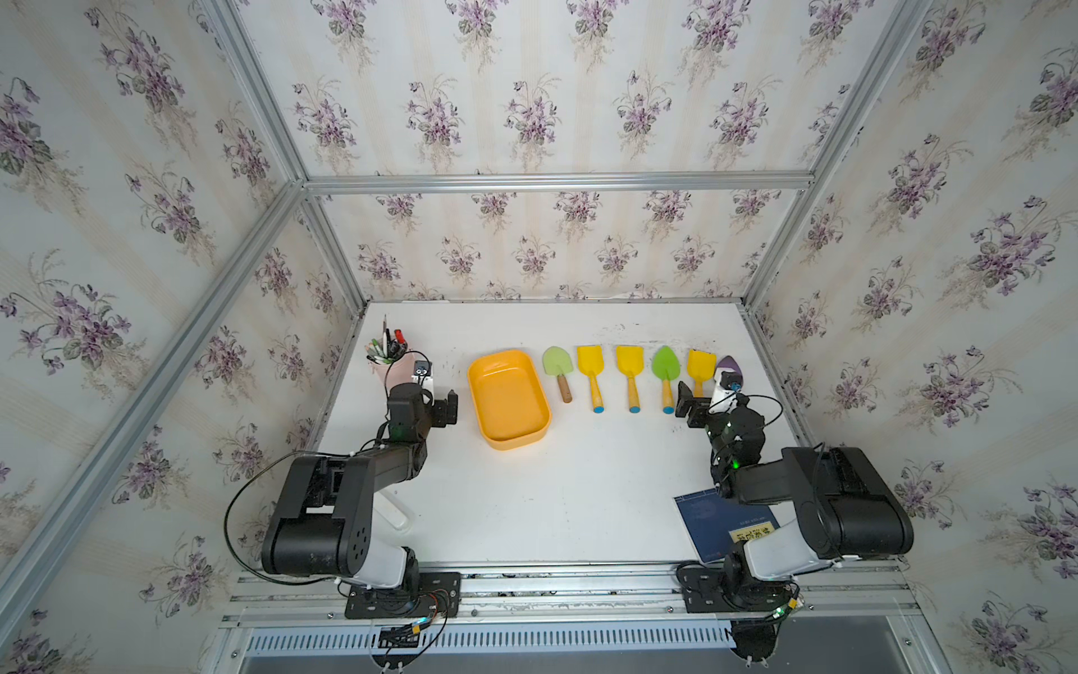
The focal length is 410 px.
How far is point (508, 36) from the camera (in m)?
0.775
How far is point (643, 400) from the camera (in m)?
1.010
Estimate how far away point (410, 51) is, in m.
0.787
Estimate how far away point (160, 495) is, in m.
0.622
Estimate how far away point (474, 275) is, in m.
1.213
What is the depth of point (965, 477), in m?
0.684
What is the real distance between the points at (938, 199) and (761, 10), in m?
0.464
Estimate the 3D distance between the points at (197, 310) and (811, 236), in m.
1.302
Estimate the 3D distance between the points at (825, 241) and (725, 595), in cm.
81.1
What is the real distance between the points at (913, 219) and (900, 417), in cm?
37.8
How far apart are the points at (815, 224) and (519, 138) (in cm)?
74.5
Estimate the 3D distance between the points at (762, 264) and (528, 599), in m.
1.044
